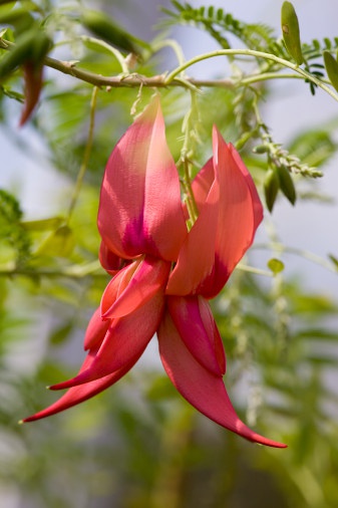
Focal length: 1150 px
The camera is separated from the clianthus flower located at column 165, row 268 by 296 mm.
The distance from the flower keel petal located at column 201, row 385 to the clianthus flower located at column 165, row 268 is 33 mm.
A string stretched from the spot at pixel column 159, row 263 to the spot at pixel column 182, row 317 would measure 16 mm.
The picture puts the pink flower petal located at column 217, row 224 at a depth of 288 mm.
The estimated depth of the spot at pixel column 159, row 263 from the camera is 296 mm.
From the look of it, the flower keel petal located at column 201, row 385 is 282 mm from the camera.
